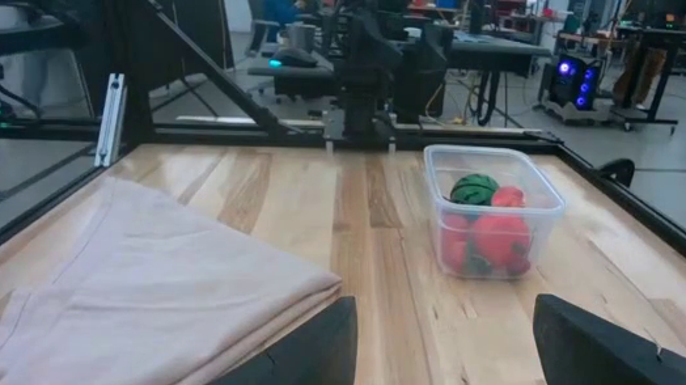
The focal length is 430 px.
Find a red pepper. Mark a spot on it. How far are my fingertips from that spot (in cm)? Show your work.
Where the fingertips would meet: pixel (446, 309), depth ≈ 10.9 cm
Red pepper: pixel (502, 237), depth ≈ 38.8 cm
Ahead = object depth - fingertip depth = 38.8 - 10.9 = 27.9 cm
Right of the fingertips ≈ 7.7 cm
Down from the fingertips ≈ -1.8 cm
Straight-line distance = sqrt(ahead^2 + right^2 + down^2) = sqrt(27.9^2 + 7.7^2 + (-1.8)^2) = 29.0 cm
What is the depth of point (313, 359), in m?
0.07
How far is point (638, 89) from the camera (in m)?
4.45
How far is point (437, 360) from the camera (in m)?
0.32
